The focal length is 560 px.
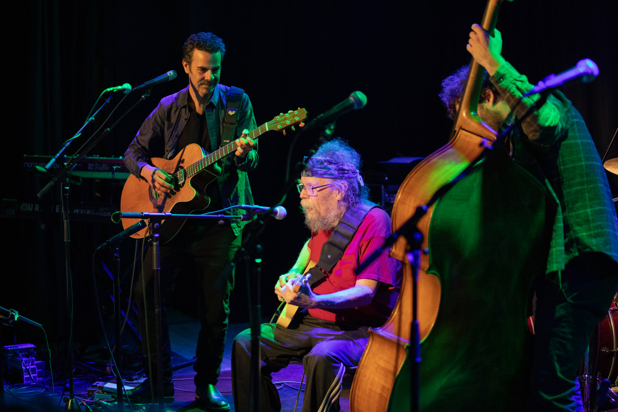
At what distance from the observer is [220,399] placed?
3.66 meters

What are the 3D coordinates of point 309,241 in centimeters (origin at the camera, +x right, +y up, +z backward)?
(0, -20, -320)

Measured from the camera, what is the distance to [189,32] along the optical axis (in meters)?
6.22

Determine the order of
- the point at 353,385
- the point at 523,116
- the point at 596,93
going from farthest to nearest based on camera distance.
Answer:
the point at 596,93 → the point at 353,385 → the point at 523,116

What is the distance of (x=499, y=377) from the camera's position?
210 cm

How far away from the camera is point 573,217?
81.9 inches

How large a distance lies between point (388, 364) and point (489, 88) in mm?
1142

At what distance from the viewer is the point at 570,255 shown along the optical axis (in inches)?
81.3

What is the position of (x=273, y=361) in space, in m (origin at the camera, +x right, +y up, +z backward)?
(-0.19, -0.81, -2.92)

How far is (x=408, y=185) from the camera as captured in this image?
6.98 ft

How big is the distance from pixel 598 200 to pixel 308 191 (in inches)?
58.9

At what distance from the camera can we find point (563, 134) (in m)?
2.05

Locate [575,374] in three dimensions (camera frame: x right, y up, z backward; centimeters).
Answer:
(100, -63, -209)

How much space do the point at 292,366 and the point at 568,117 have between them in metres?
3.32

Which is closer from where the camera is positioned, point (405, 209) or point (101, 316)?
point (405, 209)

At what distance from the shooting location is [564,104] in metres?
2.08

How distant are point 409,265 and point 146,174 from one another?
92.4 inches

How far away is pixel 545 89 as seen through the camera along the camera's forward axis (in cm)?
178

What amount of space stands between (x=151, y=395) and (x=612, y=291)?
2.85 meters

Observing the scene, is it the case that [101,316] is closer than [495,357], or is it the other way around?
[495,357]

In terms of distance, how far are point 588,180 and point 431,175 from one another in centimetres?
58

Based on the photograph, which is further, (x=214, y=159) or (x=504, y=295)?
(x=214, y=159)

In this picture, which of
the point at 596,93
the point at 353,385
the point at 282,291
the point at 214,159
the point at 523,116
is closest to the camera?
the point at 523,116
